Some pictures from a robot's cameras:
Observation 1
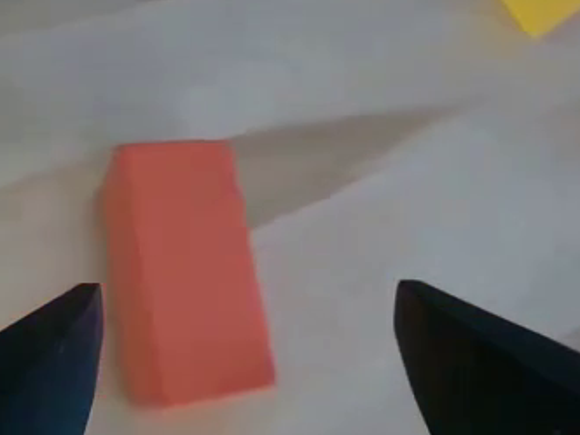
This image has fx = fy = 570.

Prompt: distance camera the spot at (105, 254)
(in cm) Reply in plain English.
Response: The camera sees the spot at (105, 254) at a depth of 15.1 cm.

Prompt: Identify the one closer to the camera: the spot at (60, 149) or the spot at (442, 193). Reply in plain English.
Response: Of the spot at (60, 149) and the spot at (442, 193), nearest the camera position is the spot at (60, 149).

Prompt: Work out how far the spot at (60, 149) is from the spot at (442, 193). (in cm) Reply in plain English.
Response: The spot at (442, 193) lies at a distance from the spot at (60, 149) of about 13.3 cm.

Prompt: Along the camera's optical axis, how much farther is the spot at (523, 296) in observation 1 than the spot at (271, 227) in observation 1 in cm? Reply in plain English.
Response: Measured from the camera, the spot at (523, 296) in observation 1 sits behind the spot at (271, 227) in observation 1 by 3.6 cm.

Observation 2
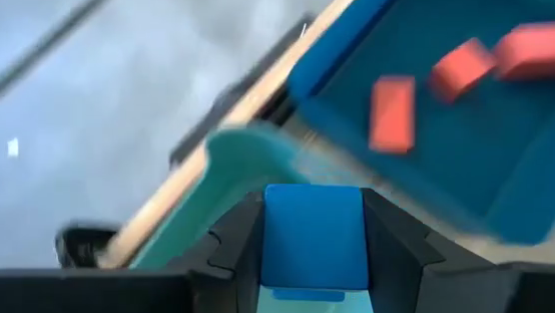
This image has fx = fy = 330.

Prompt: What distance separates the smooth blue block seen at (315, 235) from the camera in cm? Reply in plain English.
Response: The smooth blue block seen at (315, 235) is at a depth of 8.9 cm.

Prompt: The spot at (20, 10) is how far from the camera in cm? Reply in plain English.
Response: In camera coordinates, the spot at (20, 10) has a depth of 146.7 cm.

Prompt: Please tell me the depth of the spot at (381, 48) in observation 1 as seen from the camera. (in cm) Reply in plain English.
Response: The spot at (381, 48) in observation 1 appears at a camera distance of 22.1 cm.

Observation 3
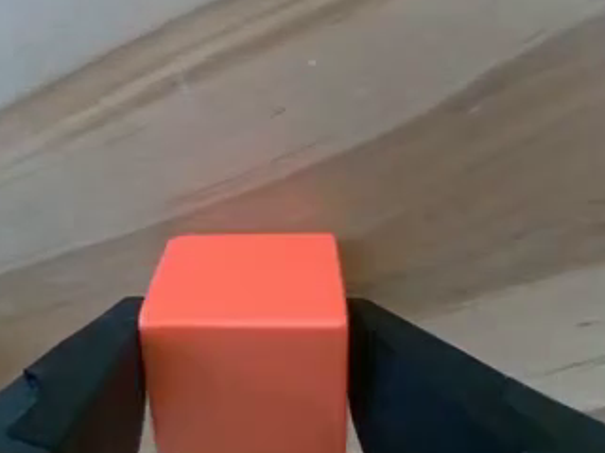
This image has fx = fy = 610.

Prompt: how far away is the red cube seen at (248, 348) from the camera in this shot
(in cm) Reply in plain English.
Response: The distance from the camera to the red cube seen at (248, 348) comes out to 8.9 cm.

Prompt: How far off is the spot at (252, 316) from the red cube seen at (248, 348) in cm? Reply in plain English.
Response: The red cube seen at (248, 348) and the spot at (252, 316) are 0.5 cm apart.

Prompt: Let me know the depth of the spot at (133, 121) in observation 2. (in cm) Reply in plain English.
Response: Along the camera's viewing axis, the spot at (133, 121) in observation 2 is 125.1 cm out.

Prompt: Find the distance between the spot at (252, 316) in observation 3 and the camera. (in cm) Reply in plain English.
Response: The spot at (252, 316) in observation 3 appears at a camera distance of 8.9 cm.

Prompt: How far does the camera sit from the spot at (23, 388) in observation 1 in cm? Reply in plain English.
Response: Measured from the camera, the spot at (23, 388) in observation 1 is 6.7 cm away.

